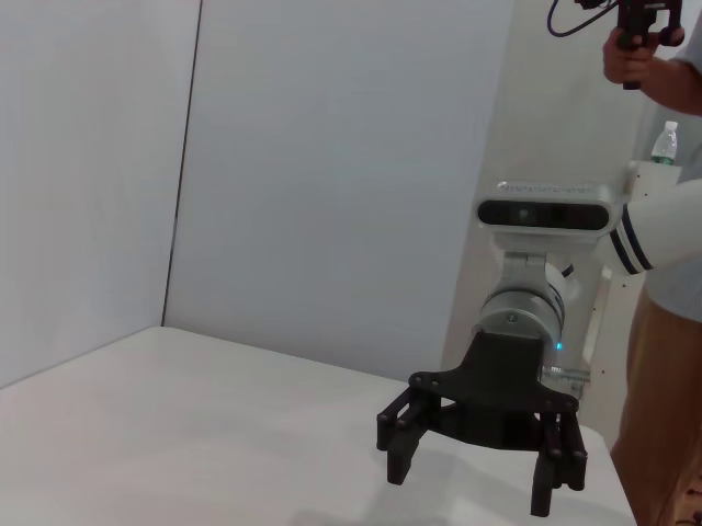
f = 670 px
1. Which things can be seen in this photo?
A robot arm with a black gripper and a camera, a white table, pale wall panels, a bottle and part of a person are in view.
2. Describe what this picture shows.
A white robot arm with a black two-fingered gripper reaches over an empty white surface in front of pale panels, while a partly visible person at the right holds up a dark handheld device.
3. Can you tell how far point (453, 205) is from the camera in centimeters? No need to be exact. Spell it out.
Eighty-five centimetres
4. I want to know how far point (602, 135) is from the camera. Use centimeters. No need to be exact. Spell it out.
One hundred sixty-six centimetres
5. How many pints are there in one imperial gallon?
Eight pints
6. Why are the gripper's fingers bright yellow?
They aren't yellow; the gripper's fingers are black.
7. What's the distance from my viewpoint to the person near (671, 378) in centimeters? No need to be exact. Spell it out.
One hundred eleven centimetres
